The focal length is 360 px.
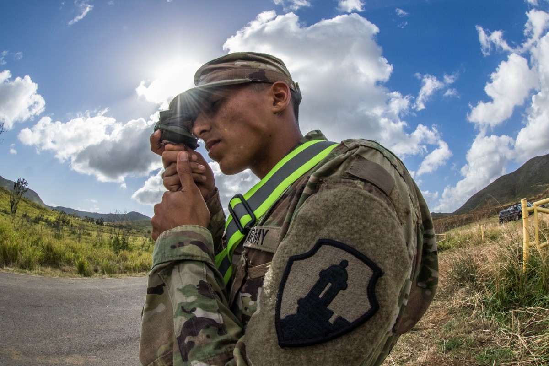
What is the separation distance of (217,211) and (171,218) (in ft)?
1.94

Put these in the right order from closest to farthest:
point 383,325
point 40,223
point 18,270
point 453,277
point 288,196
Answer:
point 383,325 → point 288,196 → point 453,277 → point 18,270 → point 40,223

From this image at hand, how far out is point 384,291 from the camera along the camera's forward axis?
2.78 feet

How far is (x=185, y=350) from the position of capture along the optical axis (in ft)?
3.34

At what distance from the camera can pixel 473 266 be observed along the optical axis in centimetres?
623

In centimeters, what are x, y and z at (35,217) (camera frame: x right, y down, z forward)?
(-1883, 273, 2830)

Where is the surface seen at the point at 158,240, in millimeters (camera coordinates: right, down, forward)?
(-409, 205, 1269)

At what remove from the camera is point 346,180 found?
96 cm

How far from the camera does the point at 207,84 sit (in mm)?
1667

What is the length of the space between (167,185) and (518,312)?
199 inches

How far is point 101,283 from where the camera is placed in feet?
27.9

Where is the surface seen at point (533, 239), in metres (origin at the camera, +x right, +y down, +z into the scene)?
(4.12, 0.91, 5.71)

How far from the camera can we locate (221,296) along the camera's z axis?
1.18m

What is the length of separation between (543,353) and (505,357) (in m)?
0.35

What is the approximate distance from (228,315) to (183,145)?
3.00 ft

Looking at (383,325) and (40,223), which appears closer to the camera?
(383,325)

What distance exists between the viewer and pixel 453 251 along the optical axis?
1082 centimetres

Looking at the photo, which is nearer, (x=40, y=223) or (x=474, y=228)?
(x=474, y=228)

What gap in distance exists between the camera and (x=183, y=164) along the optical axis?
154cm

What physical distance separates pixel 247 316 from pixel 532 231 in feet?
22.1

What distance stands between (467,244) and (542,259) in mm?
6491

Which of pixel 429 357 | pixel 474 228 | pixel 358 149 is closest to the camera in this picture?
pixel 358 149
